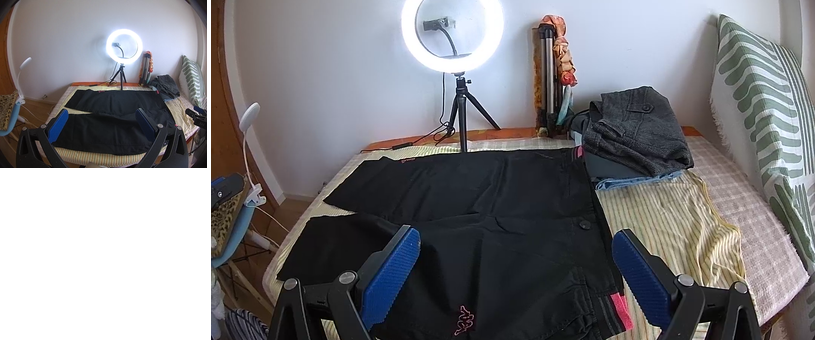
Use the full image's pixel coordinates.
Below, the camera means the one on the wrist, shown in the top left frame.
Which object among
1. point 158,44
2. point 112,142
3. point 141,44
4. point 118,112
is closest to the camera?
point 112,142

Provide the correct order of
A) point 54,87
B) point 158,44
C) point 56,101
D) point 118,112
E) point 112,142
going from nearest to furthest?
point 112,142, point 118,112, point 158,44, point 54,87, point 56,101

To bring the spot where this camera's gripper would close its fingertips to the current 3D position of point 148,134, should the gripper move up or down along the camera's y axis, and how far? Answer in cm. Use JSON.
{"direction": "down", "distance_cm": 2.1}

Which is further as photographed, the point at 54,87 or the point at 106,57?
the point at 54,87

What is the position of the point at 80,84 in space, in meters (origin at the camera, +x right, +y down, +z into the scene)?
(-0.197, -0.009, 0.705)

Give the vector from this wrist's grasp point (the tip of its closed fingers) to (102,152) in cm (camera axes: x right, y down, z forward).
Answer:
(-0.2, 21.7, 9.2)

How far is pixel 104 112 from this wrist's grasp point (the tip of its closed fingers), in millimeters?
301

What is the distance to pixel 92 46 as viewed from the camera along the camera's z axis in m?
0.591

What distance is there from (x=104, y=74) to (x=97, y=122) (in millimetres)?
454

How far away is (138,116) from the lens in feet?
0.321

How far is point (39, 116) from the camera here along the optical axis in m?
0.707

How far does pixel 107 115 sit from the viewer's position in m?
0.366

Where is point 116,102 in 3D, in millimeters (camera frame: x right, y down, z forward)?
(86, 103, 481)

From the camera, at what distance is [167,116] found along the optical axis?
336mm

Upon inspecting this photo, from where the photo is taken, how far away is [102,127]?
32.7cm

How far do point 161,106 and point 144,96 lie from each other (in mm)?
149

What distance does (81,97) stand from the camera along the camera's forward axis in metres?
0.532

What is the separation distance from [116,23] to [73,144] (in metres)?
0.803

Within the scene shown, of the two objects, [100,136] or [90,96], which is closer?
[100,136]

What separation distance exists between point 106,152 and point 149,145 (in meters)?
0.182

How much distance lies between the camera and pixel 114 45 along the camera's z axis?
54.2 cm

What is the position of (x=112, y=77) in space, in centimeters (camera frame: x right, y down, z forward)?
(8.9, -7.4, 72.7)

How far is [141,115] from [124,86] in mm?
577

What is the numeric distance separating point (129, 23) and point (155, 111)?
0.668 meters

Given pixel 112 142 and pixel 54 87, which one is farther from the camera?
pixel 54 87

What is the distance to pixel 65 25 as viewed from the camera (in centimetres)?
48.6

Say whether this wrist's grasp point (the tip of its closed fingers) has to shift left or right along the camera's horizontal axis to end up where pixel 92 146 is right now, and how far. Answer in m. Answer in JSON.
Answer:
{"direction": "left", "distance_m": 0.041}
